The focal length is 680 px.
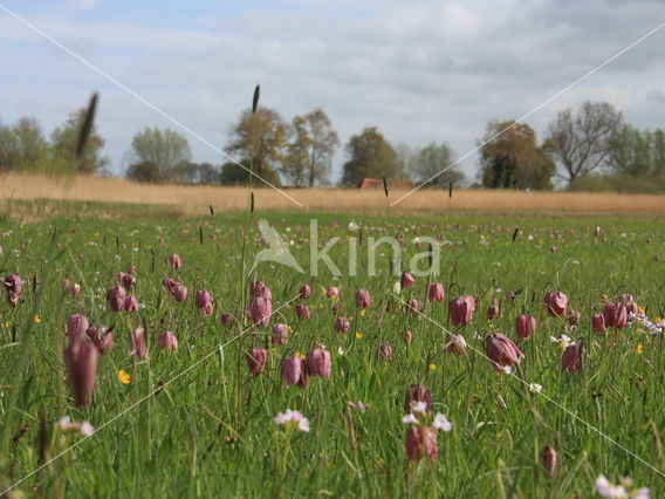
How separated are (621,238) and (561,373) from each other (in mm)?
9948

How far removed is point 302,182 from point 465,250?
32.2 m

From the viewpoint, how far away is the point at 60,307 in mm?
1160

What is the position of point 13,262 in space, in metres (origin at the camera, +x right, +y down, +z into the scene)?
(-2.61, 0.11, 5.65)

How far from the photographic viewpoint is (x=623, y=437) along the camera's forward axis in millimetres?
1946

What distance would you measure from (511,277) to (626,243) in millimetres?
5332

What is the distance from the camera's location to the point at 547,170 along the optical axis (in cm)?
5658

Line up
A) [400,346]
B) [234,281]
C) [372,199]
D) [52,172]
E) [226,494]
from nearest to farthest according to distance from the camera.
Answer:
[226,494] → [400,346] → [234,281] → [52,172] → [372,199]

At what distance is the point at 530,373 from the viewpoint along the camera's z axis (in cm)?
247

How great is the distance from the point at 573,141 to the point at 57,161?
4243cm

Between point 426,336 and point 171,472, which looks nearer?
point 171,472

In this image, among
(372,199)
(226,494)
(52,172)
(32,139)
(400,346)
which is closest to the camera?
(226,494)

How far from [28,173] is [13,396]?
14.5m

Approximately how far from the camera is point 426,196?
24.3 meters

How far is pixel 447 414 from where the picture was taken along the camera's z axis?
2.04 metres

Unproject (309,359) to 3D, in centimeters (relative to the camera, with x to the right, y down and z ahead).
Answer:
(-7, 32, 198)

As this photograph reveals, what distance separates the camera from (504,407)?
2.08 meters

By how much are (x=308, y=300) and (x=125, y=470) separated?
2.75 meters

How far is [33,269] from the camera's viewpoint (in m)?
4.86

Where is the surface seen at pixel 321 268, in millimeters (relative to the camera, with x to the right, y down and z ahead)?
(-100, 175, 6210)

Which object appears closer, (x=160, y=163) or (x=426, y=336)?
(x=426, y=336)

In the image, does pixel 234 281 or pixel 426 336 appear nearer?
pixel 426 336

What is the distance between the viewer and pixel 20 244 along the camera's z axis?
735cm
